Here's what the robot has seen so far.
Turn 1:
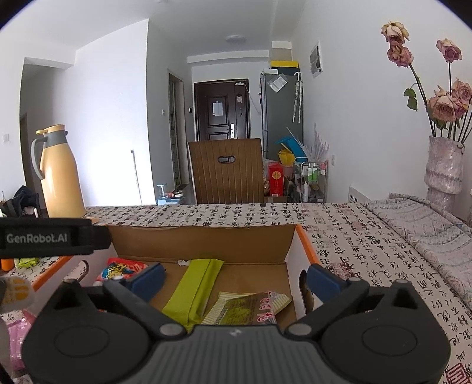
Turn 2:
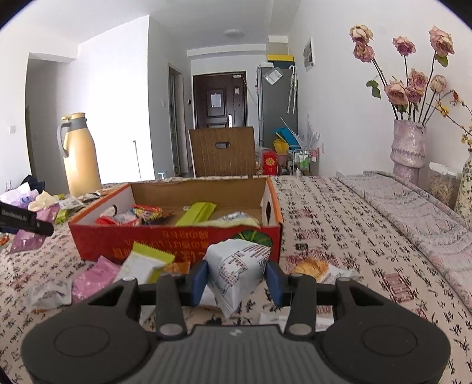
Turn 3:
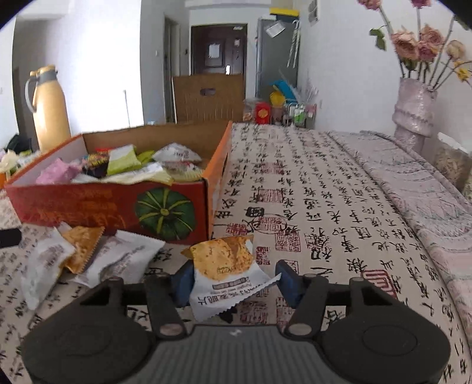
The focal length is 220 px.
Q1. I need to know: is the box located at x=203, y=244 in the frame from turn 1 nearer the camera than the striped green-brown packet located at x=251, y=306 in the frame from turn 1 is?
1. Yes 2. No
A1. 2. No

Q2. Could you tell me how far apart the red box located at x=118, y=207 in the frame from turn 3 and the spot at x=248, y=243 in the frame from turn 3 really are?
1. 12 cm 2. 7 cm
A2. 1. 12 cm

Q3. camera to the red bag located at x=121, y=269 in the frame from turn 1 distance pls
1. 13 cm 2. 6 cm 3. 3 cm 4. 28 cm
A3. 4. 28 cm

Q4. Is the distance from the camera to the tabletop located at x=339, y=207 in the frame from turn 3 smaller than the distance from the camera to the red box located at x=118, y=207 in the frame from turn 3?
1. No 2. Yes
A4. 1. No

